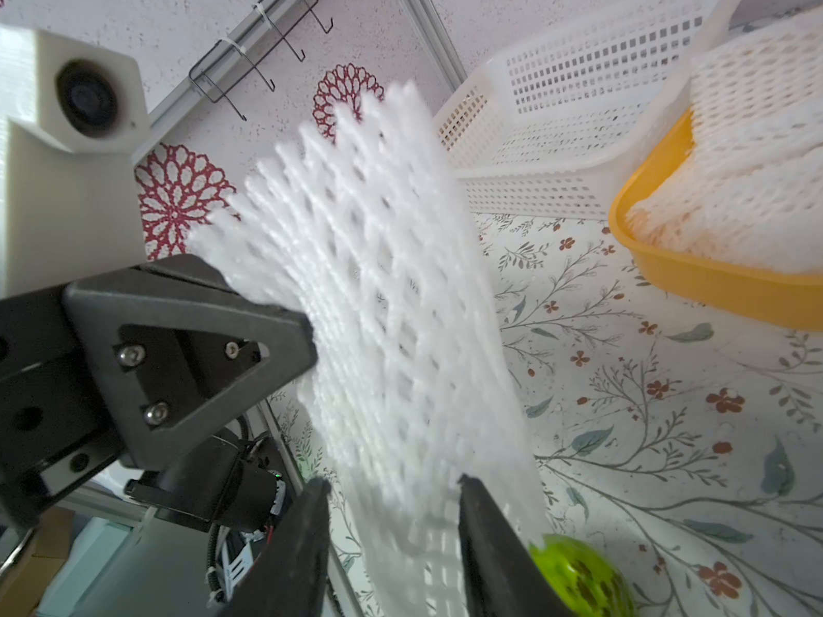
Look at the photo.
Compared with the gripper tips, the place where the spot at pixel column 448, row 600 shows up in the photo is lower.
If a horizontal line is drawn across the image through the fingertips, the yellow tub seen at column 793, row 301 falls above it.
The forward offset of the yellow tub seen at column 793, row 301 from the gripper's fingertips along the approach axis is 118 mm.
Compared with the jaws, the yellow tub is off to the right.
